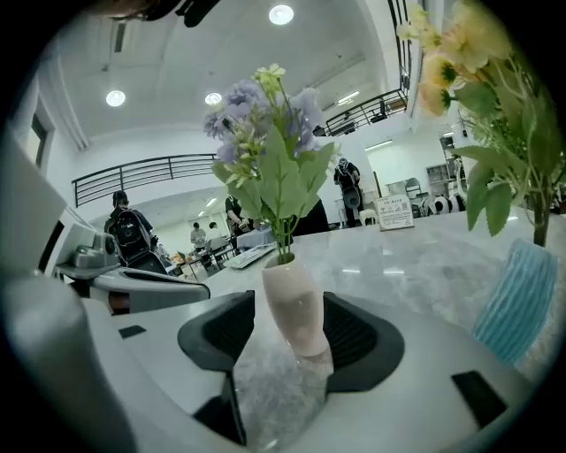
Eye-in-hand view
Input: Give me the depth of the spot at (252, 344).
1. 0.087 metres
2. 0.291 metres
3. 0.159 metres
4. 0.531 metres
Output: 3
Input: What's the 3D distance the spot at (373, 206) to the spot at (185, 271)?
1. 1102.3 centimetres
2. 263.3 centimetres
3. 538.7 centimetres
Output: 3
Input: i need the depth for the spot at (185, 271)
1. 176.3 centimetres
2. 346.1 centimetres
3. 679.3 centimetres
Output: 2
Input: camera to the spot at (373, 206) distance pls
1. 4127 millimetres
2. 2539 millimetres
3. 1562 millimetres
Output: 2
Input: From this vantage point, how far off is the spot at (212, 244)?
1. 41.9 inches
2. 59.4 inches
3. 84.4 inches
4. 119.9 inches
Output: 4
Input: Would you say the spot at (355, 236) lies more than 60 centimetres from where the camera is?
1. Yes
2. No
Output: 2
